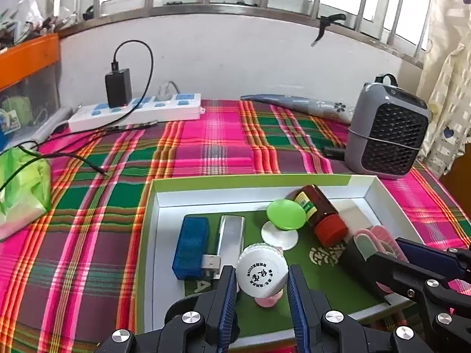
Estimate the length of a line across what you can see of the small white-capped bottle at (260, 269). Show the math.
Actual size: about 2.8 cm
Opposite edges: (252, 244), (270, 297)
Size in the image = sqrt((270 - 252)^2 + (297 - 244)^2) = 56 px
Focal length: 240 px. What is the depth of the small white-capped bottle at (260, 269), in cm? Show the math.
Depth = focal length * actual size / size in the image = 240 * 2.8 / 56 = 12.0 cm
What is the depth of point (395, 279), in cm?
11.0
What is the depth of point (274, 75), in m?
0.544
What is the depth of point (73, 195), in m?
0.210
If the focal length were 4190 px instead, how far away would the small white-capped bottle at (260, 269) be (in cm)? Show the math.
Depth = focal length * actual size / size in the image = 4190 * 2.8 / 56 = 209.5 cm
